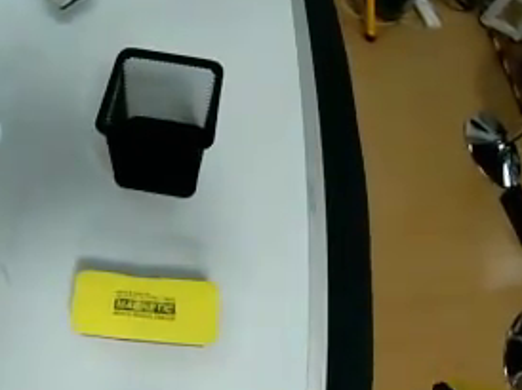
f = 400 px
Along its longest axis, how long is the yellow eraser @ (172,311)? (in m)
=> 0.107
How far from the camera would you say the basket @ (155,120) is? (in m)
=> 0.355
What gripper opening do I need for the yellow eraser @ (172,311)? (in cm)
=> 4.6
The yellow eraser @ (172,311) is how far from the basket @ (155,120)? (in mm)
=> 170
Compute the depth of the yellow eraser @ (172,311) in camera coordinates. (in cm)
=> 29.0
